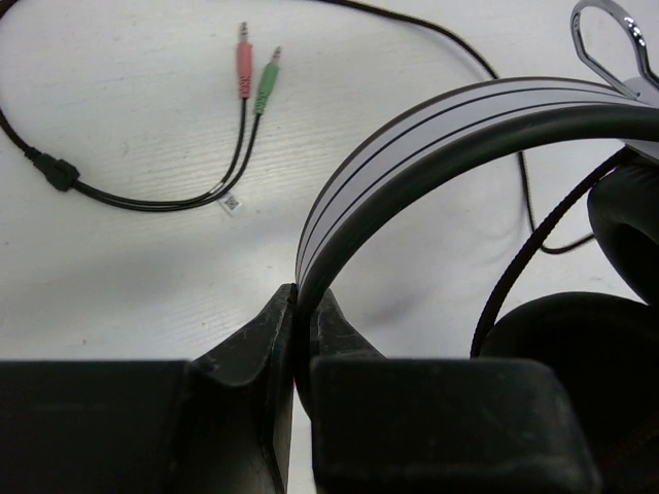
the spot at [238, 290] further than 55 cm from cam
A: No
B: Yes
A
From the spot at [170, 133], how far is the spot at [614, 465]?
A: 50 cm
B: 28 cm
B
How far back from the spot at [624, 434] is the spot at [170, 133] along the optical axis?
A: 6 cm
B: 9 cm
B
Tell me the distance between the camera and the spot at [614, 465].
A: 8 cm
B: 5 cm
C: 27 cm
D: 15 cm
D
Is the distance from the camera to the spot at [607, 446] greater than the distance to the spot at [370, 450]?
A: No
B: Yes
B
From this vantage point, how far off is the spot at [106, 47]?
A: 16 cm
B: 24 cm
C: 11 cm
B
Find the real distance, not the image one, between the spot at [370, 450] and the spot at [238, 290].
A: 47 cm
B: 25 cm
B
